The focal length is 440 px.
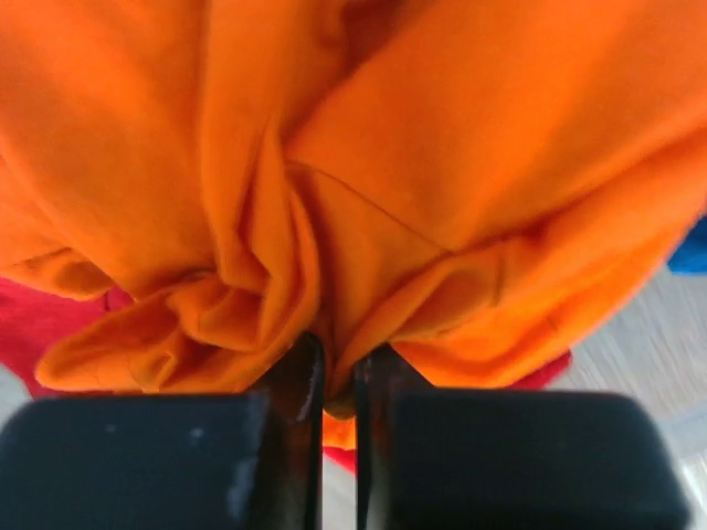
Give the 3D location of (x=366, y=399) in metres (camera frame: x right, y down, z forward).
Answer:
(0.002, 0.024, 0.079)

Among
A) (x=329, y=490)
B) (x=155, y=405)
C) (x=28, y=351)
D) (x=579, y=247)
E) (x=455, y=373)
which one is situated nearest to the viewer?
(x=155, y=405)

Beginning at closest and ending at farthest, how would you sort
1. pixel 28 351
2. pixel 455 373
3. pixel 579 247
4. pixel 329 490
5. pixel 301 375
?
pixel 301 375 < pixel 579 247 < pixel 455 373 < pixel 28 351 < pixel 329 490

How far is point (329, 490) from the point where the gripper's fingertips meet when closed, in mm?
203

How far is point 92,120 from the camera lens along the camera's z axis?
105mm

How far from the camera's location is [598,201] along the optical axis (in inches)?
4.34

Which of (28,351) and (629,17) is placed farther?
(28,351)

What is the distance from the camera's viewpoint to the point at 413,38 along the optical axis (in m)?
0.102

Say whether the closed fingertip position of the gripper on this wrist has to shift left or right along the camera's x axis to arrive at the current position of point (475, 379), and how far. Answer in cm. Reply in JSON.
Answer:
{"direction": "right", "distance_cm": 4.4}

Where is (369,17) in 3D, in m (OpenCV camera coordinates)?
(0.004, -0.062, 0.107)

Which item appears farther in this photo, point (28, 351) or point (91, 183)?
point (28, 351)

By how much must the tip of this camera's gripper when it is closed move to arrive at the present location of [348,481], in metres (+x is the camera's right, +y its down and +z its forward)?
(-0.001, 0.129, 0.146)

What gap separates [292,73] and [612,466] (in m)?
0.101

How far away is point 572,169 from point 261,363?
92 mm

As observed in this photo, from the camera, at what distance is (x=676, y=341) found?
10.12 inches

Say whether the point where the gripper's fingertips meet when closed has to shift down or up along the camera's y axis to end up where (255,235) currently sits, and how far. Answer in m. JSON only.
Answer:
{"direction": "up", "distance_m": 0.026}

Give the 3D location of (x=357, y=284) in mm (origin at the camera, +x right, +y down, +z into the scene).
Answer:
(1, 4, 107)

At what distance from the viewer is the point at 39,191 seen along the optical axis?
108 mm

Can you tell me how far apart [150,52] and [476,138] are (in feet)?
0.261

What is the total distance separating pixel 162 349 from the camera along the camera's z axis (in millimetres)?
118

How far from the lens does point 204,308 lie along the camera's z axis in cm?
11.6

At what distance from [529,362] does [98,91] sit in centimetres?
15.0

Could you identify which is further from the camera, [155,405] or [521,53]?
[521,53]

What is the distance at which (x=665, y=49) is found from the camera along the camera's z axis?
0.327 ft

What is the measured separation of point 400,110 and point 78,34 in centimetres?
7.7

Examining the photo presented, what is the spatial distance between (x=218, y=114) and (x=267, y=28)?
2.3 centimetres

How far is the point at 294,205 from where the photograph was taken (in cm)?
10.6
